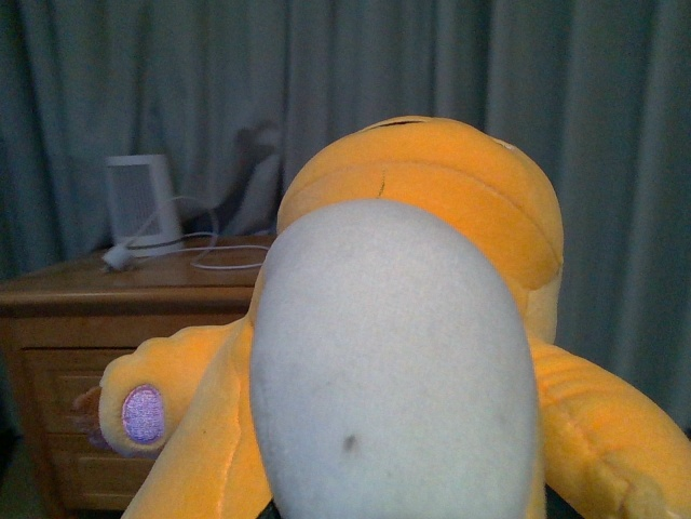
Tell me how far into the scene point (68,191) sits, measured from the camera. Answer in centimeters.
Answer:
Point (68,191) sits 102.5 centimeters from the camera.
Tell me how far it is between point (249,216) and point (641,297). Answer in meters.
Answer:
The segment joining point (249,216) and point (641,297) has a length of 0.840 meters.
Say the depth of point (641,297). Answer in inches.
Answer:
Point (641,297) is at a depth of 33.1 inches.
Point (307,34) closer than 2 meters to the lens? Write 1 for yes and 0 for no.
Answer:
1
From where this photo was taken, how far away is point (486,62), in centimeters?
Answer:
The range from the camera to point (486,62) is 82.0 centimeters.
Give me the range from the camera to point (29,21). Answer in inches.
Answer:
Looking through the camera, point (29,21) is about 35.7 inches away.
